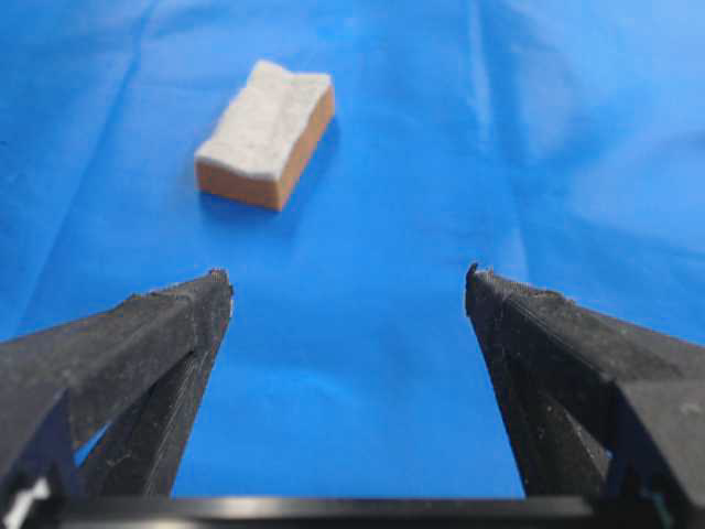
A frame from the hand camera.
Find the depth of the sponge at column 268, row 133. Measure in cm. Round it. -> 44 cm.
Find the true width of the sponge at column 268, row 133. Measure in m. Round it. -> 0.06 m.
